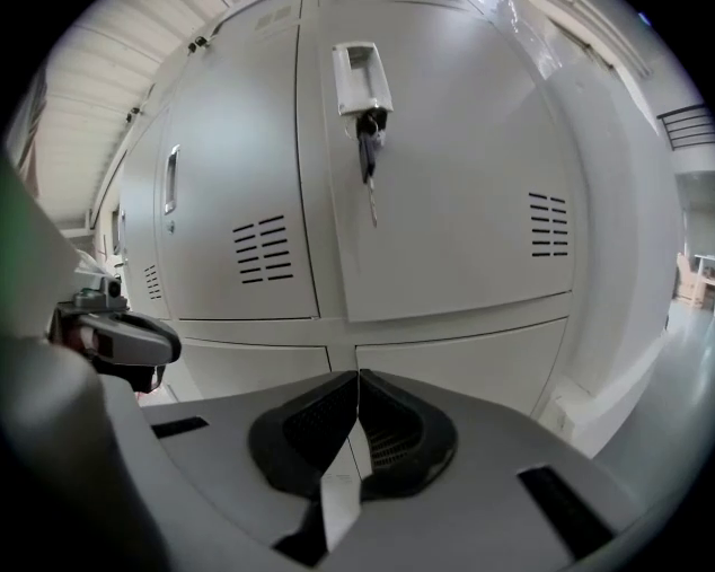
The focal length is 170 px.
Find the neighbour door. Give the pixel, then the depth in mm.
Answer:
[224,190], 143 mm

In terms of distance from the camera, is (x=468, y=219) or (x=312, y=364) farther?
(x=312, y=364)

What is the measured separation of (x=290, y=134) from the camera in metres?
0.123

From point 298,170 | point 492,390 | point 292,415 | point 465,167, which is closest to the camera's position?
point 292,415

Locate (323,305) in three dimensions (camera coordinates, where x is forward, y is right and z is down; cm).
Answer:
(15.5, -3.2, 1.8)

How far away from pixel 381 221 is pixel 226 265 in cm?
17.1

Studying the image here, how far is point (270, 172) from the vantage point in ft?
0.439

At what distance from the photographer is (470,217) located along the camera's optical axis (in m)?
0.114

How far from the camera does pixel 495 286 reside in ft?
0.405

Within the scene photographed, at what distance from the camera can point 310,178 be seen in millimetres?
131

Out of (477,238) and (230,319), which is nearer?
(477,238)

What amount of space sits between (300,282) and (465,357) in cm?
17.8

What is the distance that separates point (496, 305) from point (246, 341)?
0.270 meters

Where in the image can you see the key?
(369,138)

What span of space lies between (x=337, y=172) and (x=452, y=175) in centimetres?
8.9

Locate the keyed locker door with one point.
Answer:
(449, 167)

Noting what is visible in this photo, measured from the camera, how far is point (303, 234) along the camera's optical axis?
14.3cm

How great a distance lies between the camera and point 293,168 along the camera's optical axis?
0.131 metres

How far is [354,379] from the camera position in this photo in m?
0.099

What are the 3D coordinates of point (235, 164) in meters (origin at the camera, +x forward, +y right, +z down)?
(0.136, -0.131, -0.130)
